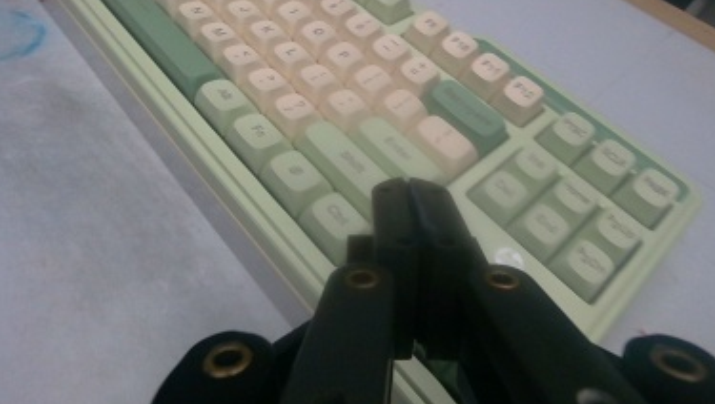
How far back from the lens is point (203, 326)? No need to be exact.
14 cm

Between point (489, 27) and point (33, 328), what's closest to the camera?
point (33, 328)

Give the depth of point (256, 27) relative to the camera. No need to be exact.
19 cm

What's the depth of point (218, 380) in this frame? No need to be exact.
6 cm

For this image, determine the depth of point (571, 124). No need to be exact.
17 cm

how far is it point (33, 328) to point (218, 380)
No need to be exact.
12 cm

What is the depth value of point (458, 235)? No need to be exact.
8 cm

